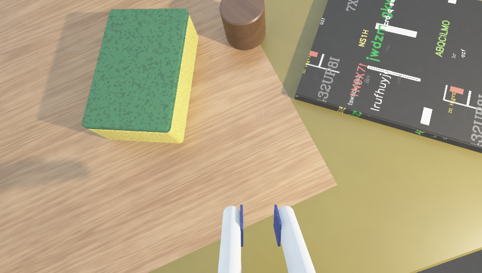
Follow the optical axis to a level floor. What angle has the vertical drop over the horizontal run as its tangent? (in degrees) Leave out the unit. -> 72
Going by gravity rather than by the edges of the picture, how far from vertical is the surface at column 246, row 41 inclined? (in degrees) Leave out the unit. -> 0
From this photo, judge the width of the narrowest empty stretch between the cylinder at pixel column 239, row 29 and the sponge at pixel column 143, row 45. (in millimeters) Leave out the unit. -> 27
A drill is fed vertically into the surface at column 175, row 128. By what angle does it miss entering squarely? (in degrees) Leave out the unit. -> 90
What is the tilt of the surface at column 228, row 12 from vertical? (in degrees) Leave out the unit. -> 90
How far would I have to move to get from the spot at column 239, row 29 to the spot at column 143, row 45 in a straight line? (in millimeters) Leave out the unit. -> 82
